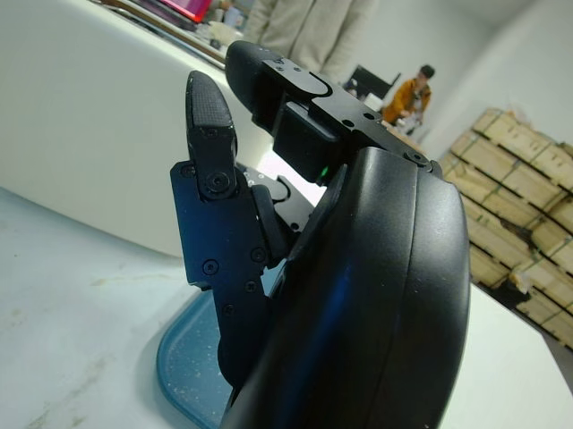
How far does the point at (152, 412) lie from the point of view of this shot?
~0.150 m
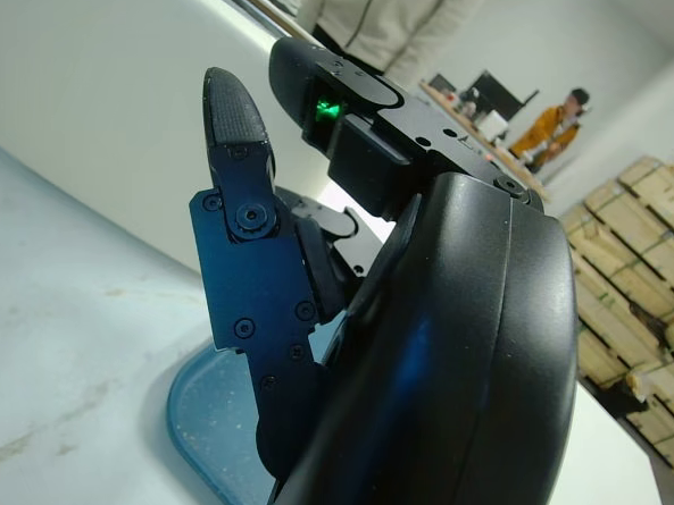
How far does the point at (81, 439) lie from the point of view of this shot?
~0.152 m
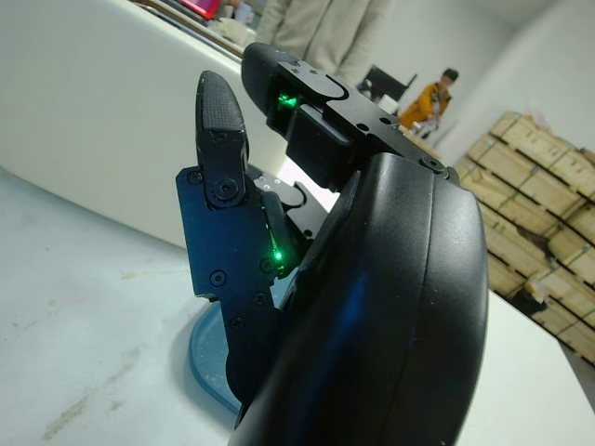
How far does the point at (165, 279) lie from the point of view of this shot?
~0.211 m
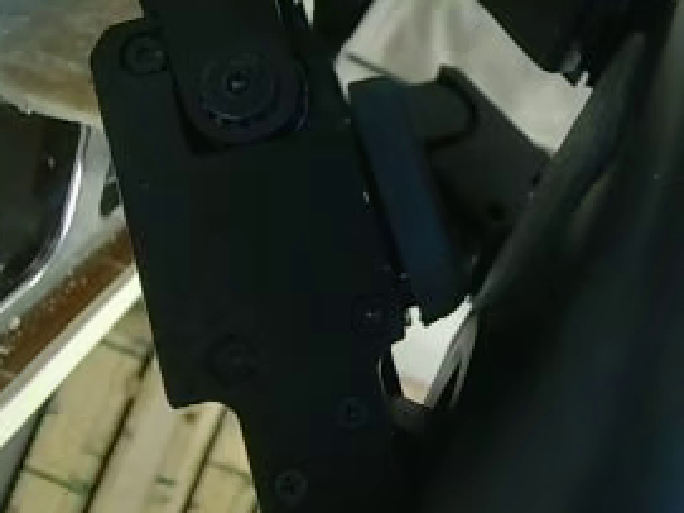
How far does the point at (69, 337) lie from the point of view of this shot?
~0.142 m
